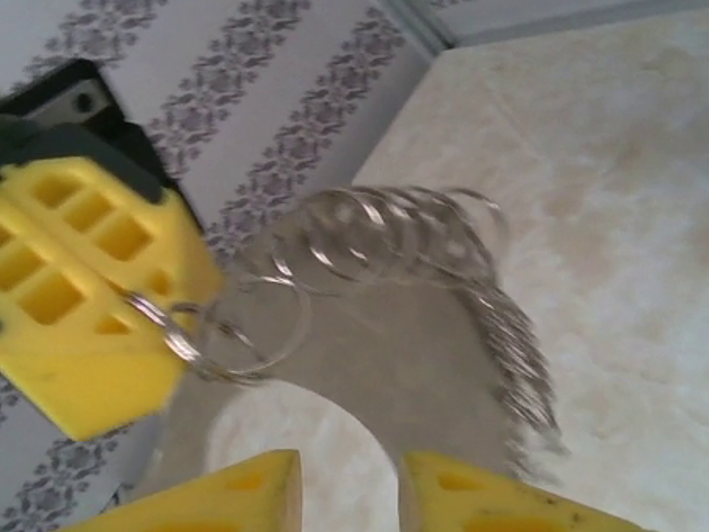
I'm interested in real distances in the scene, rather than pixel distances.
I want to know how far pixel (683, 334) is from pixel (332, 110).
About 22.4 inches.

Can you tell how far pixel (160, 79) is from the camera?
About 28.1 inches.

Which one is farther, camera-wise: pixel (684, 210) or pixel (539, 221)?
Pixel (539, 221).

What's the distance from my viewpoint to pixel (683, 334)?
About 14.4 inches.

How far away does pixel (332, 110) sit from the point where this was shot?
About 32.5 inches.

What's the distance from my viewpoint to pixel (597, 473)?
About 14.1 inches.

